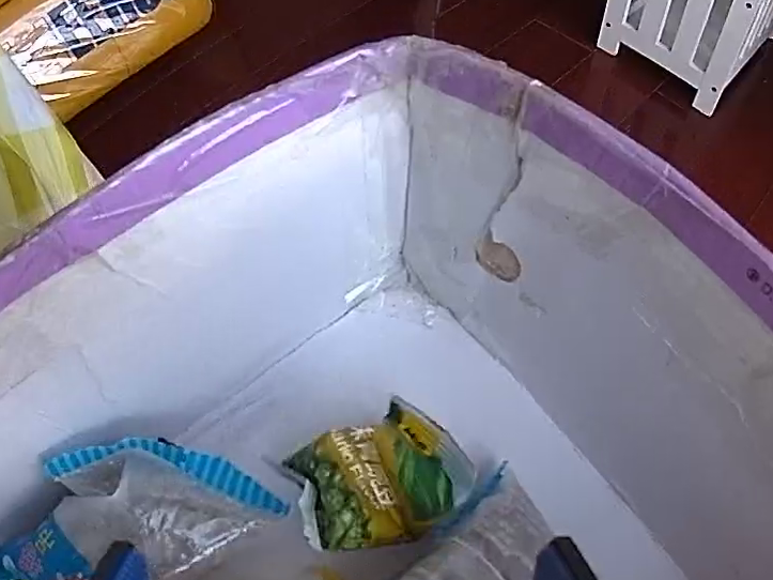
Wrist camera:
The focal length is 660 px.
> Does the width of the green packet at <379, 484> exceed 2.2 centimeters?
yes
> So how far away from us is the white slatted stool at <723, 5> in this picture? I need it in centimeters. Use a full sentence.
In this image, the depth of the white slatted stool at <723, 5> is roughly 70.6 centimeters.
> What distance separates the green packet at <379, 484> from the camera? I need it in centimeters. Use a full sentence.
The estimated depth of the green packet at <379, 484> from the camera is 19.5 centimeters.
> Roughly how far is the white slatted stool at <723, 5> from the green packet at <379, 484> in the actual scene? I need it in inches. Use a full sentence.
The distance separating the white slatted stool at <723, 5> and the green packet at <379, 484> is roughly 36.5 inches.
